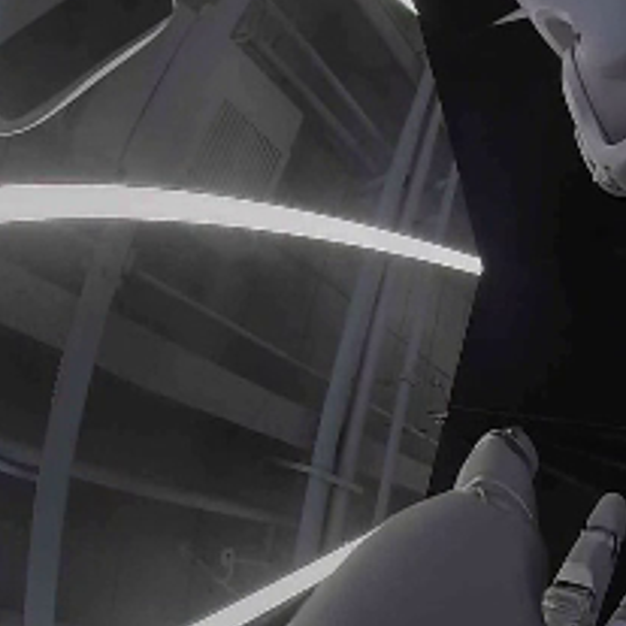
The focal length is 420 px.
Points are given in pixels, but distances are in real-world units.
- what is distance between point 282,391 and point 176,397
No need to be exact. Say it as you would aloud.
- sixty centimetres
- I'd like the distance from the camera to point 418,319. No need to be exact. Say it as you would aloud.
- two hundred seventy-five centimetres
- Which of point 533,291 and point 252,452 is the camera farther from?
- point 252,452
